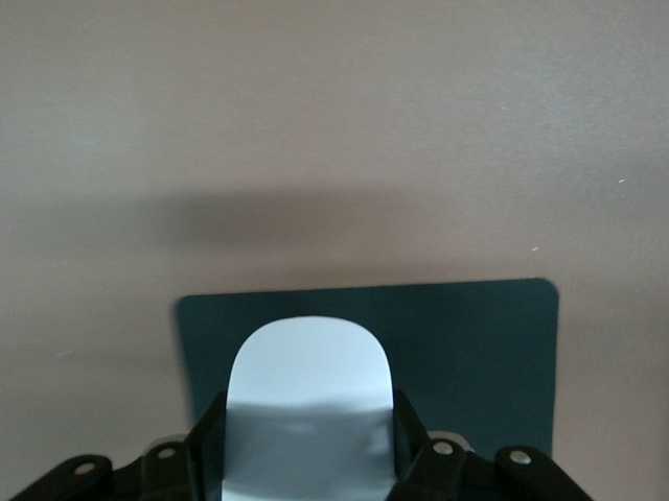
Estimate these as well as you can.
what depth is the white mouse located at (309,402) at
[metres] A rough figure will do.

~0.14 m.

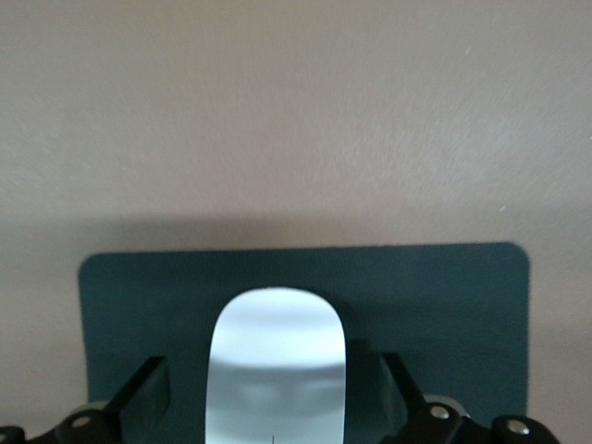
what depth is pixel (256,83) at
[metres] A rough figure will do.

~0.16 m.

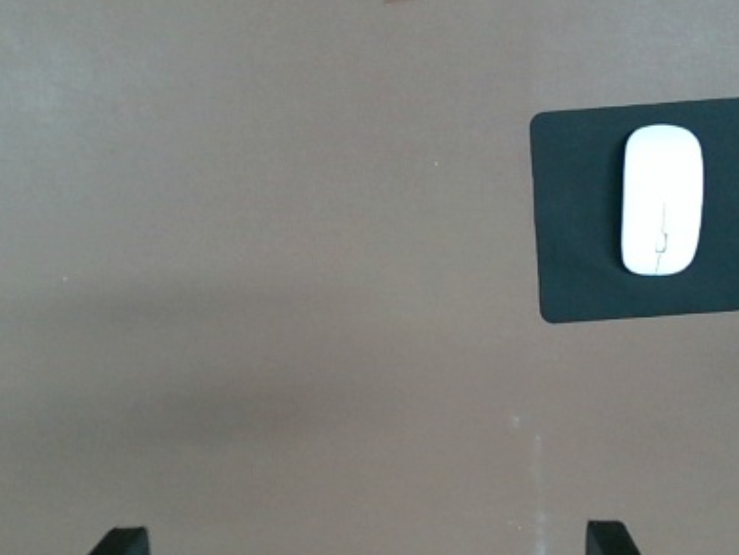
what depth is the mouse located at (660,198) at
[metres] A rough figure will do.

~0.53 m.

